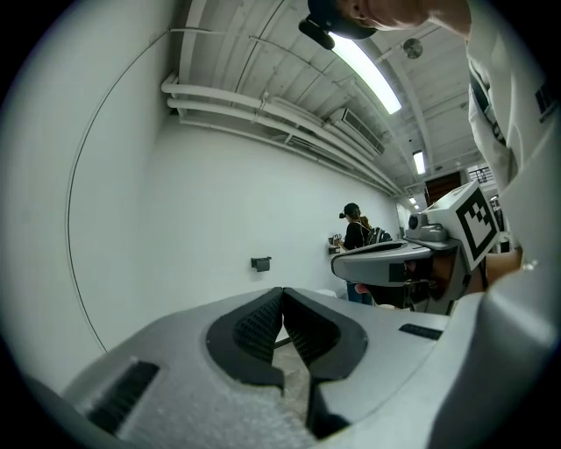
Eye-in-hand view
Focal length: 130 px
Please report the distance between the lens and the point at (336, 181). 220.5 centimeters.
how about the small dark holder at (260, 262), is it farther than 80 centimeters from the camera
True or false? True.
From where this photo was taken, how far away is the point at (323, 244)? 178.4 centimeters.
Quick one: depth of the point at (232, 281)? 113.9 centimeters.
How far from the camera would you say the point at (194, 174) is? 111.5 centimeters.
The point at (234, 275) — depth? 115.8 centimeters.
